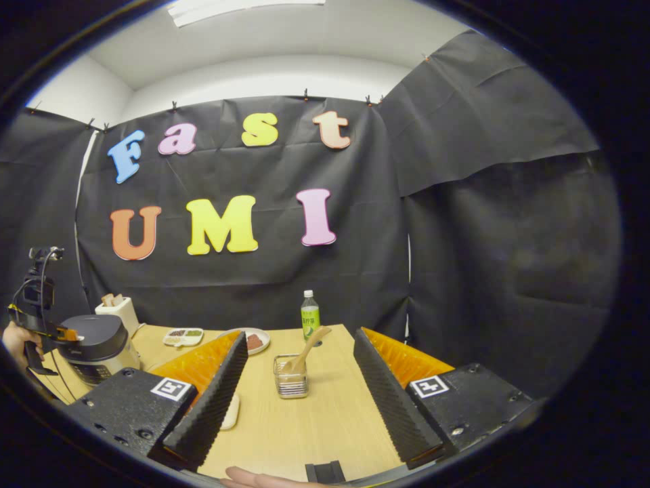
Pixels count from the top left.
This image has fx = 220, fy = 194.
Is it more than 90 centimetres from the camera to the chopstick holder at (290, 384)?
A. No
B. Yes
A

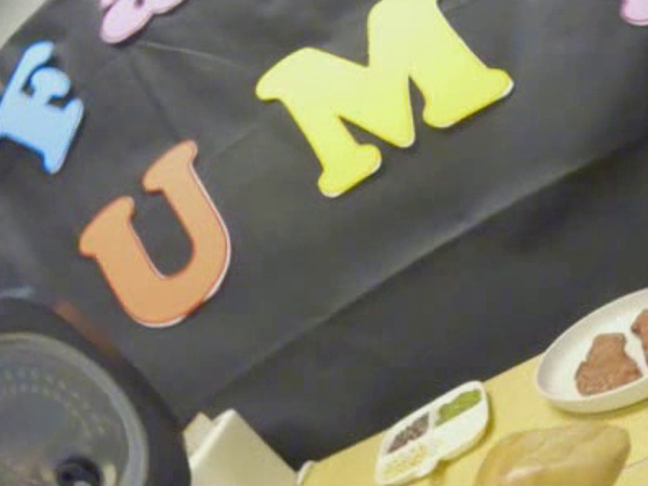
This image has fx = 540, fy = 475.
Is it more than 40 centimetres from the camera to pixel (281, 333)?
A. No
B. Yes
B

